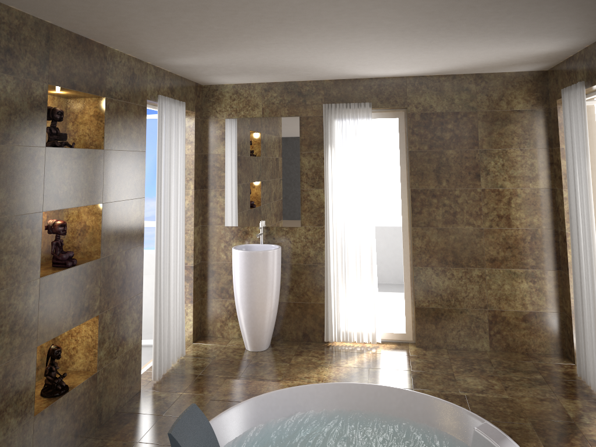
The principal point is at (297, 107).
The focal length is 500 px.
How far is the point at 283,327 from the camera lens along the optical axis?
481cm

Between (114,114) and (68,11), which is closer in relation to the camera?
(68,11)

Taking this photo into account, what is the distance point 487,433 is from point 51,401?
7.96 ft

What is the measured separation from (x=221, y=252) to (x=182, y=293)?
0.65 m

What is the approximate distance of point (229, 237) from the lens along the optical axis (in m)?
5.00

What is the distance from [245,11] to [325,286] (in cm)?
303

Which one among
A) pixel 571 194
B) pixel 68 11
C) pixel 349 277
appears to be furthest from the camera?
pixel 349 277

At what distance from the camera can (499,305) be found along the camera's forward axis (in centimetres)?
448

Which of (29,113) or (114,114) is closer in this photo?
(29,113)

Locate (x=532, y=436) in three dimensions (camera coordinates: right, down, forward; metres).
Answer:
(1.33, 1.86, 2.84)

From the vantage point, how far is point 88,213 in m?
3.37

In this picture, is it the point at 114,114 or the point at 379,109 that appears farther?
the point at 379,109

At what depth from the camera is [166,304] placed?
412cm

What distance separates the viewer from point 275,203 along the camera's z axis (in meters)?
4.95

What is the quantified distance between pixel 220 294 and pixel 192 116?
1.78 meters

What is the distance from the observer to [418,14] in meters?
2.82

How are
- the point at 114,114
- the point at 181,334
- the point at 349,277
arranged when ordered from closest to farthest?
the point at 114,114 → the point at 181,334 → the point at 349,277

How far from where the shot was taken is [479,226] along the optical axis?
15.0ft

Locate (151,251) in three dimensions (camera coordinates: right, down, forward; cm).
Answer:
(-141, 139, 485)

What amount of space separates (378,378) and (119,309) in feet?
6.71

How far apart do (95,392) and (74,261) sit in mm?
893

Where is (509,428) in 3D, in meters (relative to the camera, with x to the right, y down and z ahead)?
(1.23, 1.87, 2.93)

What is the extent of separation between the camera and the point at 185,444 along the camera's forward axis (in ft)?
8.40
